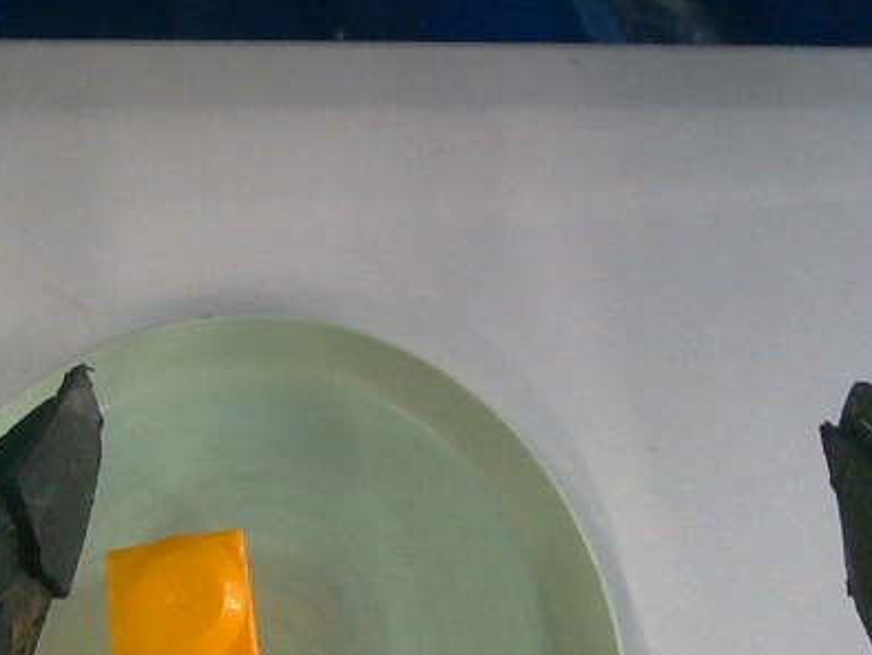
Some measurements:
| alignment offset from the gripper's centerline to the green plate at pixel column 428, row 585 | right by 0.2 inches and down by 5.2 inches |
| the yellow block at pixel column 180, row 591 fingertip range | 3.9 inches |
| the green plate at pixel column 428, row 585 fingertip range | 6.1 inches |
